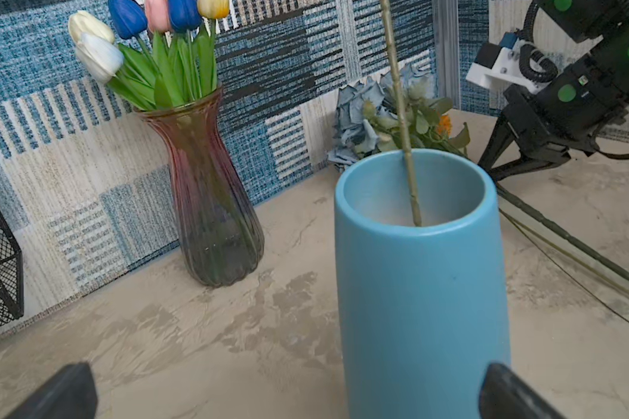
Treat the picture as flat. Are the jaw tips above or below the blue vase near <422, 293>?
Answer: below
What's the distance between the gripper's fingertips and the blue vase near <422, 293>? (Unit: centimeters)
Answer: 8.8 cm
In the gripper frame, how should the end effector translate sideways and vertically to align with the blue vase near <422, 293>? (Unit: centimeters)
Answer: right 5.5 cm, down 3.2 cm
